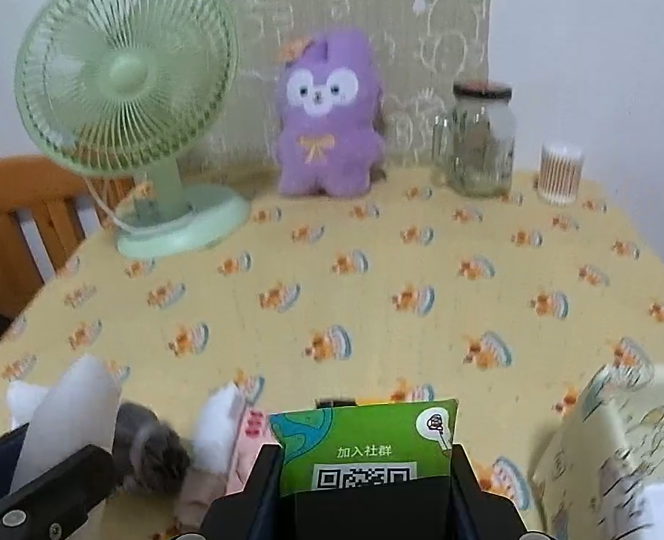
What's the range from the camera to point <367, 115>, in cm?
about 55 centimetres
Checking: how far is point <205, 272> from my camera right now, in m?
about 0.45 metres
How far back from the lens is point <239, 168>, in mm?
about 686 millimetres
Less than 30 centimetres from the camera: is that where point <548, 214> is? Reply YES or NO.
NO
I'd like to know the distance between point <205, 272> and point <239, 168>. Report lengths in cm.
about 28 centimetres
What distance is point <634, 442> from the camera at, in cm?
about 17 centimetres
